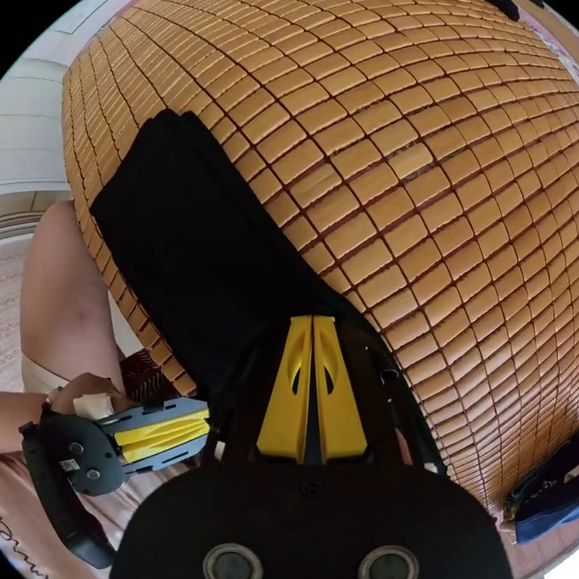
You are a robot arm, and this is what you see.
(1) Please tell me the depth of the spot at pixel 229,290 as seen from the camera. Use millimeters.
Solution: Around 150 millimeters.
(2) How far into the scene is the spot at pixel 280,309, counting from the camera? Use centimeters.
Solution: The camera is 14.5 centimeters from the spot at pixel 280,309.
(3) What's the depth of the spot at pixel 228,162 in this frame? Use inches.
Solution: It's roughly 5.3 inches from the lens.
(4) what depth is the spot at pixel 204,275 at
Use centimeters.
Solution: The camera is 15.2 centimeters from the spot at pixel 204,275.
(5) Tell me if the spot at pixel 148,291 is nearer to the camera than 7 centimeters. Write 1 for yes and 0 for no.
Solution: 0
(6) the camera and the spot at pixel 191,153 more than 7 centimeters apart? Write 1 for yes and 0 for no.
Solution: 1
